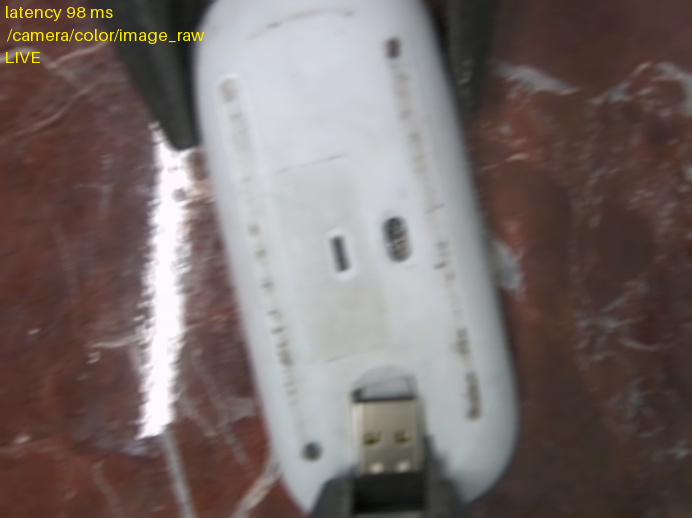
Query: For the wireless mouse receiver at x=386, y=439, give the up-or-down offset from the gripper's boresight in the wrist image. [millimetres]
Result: Up: 13 mm.
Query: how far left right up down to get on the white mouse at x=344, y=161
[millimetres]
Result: Left: 9 mm; up: 56 mm.
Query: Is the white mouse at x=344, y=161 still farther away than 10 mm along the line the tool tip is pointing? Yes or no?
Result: Yes.
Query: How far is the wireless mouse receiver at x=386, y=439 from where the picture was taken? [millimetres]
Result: 92 mm.
